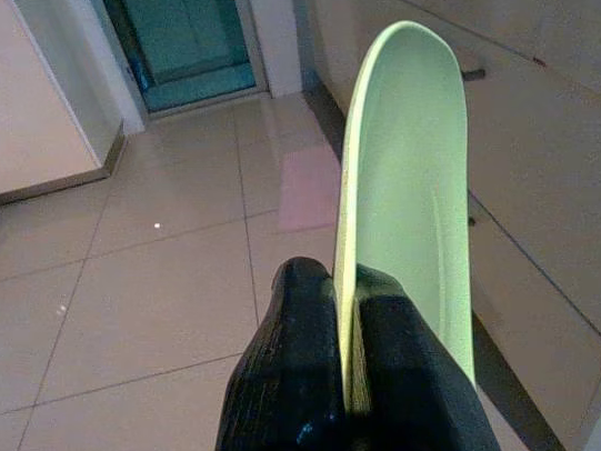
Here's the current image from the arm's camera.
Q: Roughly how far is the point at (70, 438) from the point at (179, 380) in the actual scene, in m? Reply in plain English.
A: The 3D distance between the point at (70, 438) and the point at (179, 380) comes to 0.232 m.
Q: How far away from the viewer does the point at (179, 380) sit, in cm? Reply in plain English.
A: The distance between the lens and the point at (179, 380) is 94.0 cm.
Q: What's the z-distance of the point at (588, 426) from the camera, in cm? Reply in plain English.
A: Seen from the camera, the point at (588, 426) lies at a depth of 57.7 cm.
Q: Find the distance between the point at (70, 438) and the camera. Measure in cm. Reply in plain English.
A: Relative to the camera, the point at (70, 438) sits at a depth of 88.1 cm.
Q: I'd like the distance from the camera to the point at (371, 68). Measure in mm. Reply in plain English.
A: The distance between the lens and the point at (371, 68) is 108 mm.
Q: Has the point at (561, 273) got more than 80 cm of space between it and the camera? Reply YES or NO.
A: NO.
